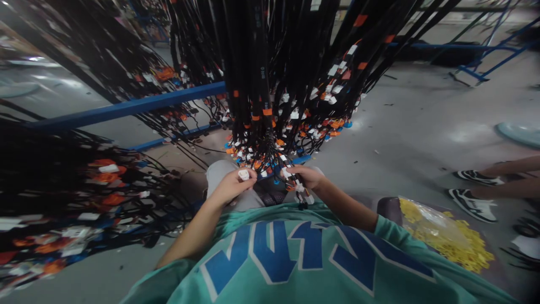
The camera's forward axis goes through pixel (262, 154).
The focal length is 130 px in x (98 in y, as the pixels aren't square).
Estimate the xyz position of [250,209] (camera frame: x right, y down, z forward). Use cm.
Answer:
(-3.4, 21.3, 38.7)

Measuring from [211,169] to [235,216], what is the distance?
0.871 feet

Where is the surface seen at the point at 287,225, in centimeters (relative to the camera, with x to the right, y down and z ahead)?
(3.6, 13.5, 19.0)

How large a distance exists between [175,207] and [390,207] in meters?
0.933

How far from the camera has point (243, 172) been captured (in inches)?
10.93

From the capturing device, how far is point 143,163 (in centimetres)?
56.7

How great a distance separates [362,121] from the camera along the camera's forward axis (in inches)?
55.93

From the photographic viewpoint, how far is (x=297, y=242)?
0.165 meters

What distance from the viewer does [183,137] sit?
955 mm

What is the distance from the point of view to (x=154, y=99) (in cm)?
49.1

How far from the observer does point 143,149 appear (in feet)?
3.393

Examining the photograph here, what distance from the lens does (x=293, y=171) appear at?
303 millimetres

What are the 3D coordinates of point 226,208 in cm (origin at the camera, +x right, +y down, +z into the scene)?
(-9.5, 19.9, 36.3)

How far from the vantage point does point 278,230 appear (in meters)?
0.179

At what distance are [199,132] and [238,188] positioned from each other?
34.17 inches

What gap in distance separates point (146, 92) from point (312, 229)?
0.848 meters
